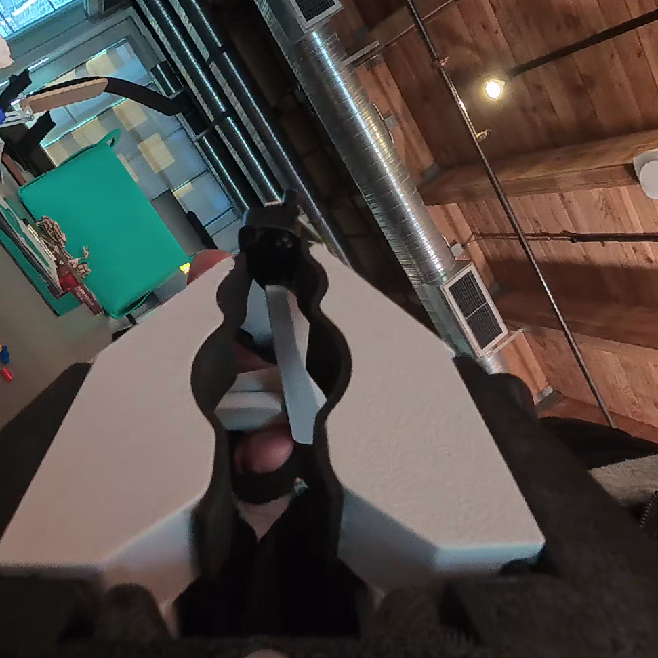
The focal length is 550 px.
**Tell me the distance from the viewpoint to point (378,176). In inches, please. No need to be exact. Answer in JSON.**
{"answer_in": 155}

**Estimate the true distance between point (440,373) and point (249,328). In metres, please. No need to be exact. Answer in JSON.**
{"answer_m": 0.14}

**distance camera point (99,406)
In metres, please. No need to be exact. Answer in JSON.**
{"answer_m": 0.08}

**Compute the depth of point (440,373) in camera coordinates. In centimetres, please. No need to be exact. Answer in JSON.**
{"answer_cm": 9}

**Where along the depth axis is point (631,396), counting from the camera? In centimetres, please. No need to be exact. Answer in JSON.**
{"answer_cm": 453}

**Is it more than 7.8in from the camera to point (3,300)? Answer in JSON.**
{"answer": true}

